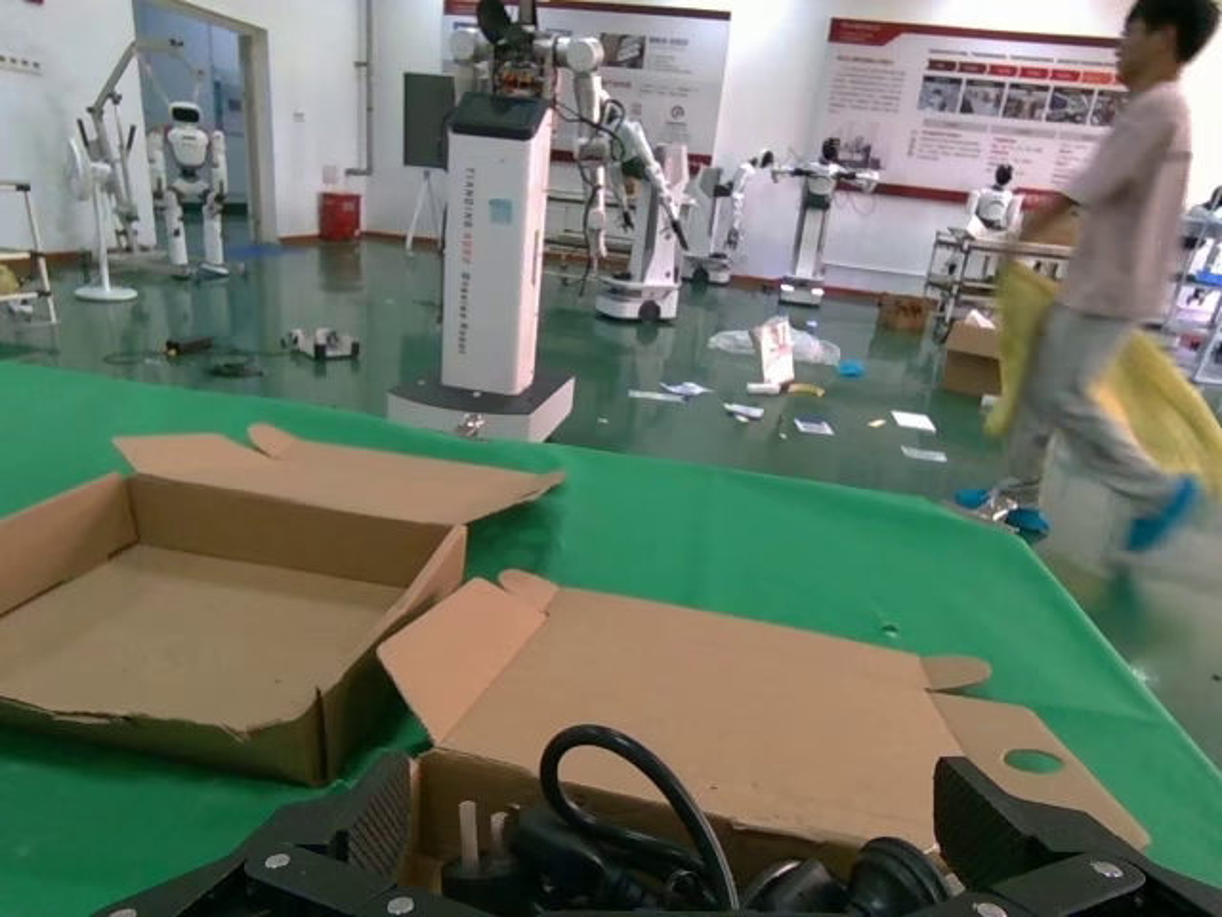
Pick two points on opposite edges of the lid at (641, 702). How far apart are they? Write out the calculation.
Physical size ≈ 32.7 cm
Endpoints: (380, 653), (1104, 791)
Size in the image = √((1104 - 380)² + (791 - 653)²) = 737 px
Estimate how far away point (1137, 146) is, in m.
2.009
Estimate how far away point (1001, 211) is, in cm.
566.6
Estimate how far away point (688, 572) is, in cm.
55.6
